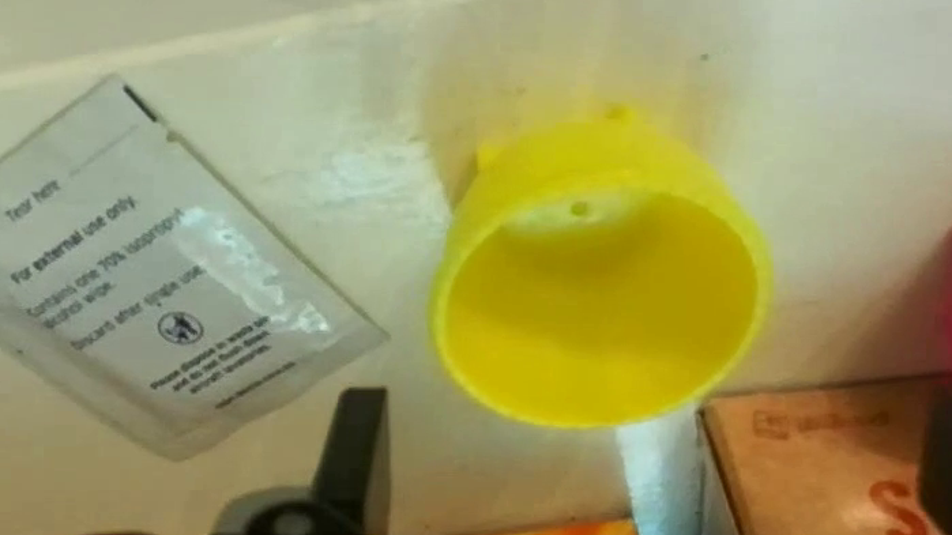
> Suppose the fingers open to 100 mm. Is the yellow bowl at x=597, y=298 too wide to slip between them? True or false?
False
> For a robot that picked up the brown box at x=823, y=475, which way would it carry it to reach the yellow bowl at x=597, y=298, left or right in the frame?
Left
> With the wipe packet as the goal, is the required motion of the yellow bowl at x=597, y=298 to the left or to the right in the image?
Left
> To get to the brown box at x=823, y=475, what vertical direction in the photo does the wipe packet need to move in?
Down
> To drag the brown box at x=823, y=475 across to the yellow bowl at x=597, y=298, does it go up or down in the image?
Up
